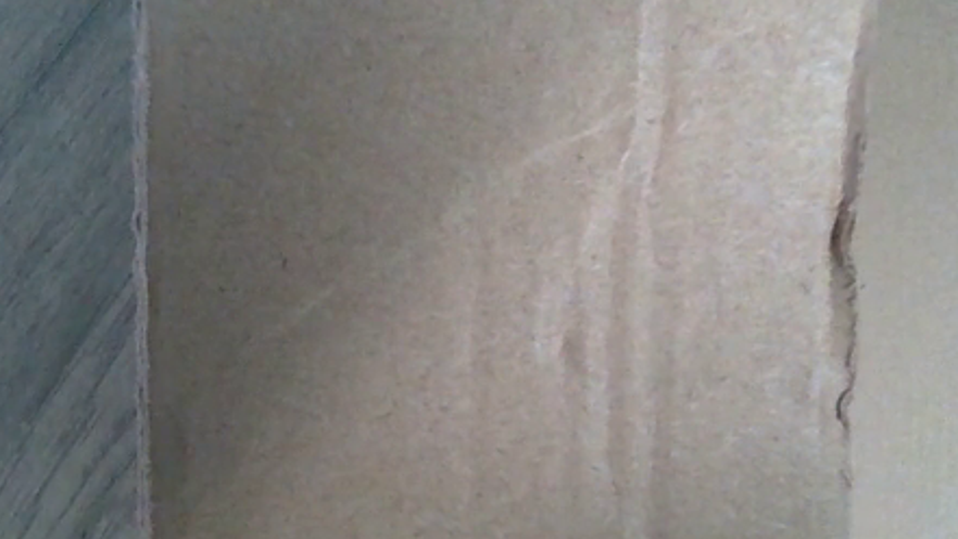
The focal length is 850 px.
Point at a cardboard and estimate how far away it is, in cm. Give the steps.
Pixel: (502, 314)
Edge pixels: (148, 355), (846, 355)
Size in the image = 846 - 148 = 698 px
True size ≈ 5.6 cm
Depth = focal length × true size / size in the image = 850 × 5.6 / 698 = 6.8 cm
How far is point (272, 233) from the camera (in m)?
0.069
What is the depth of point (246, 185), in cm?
6.9
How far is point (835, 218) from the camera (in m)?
0.066
